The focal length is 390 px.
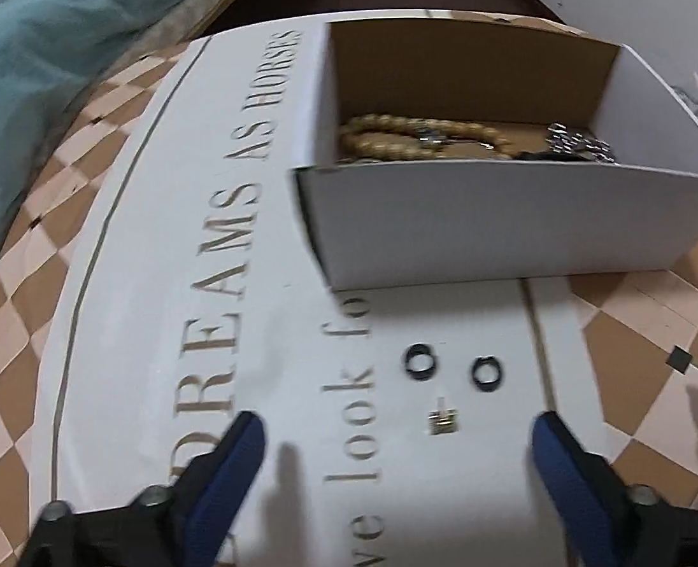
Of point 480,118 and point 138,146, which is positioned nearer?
point 480,118

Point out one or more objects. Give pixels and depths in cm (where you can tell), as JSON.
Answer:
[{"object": "silver chain", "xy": [581, 146]}, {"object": "white printed band", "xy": [216, 282]}, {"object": "wooden bead bracelet", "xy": [419, 132]}, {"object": "white cardboard box", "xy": [495, 222], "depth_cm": 12.7}, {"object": "small gold earring", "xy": [443, 419], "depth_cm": 13.5}]

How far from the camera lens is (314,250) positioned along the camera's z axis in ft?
0.462

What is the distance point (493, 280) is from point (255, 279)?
0.106 metres

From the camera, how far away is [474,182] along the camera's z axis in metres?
0.109

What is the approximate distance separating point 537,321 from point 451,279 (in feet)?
0.136

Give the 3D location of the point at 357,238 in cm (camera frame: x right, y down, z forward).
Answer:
(0.3, -1.5, 13.4)

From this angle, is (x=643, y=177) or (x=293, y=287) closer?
(x=643, y=177)

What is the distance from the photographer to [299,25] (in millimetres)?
327

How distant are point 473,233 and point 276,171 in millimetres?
123

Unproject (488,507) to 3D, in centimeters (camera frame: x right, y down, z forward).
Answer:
(4.8, 7.9, 11.6)

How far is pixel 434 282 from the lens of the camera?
16.3cm

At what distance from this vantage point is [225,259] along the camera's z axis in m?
0.181

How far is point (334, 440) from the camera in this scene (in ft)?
0.441

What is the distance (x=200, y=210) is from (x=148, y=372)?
91 mm

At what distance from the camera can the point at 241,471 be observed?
0.090 metres

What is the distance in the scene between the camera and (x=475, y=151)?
20.2 centimetres

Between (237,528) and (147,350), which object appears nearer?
(237,528)
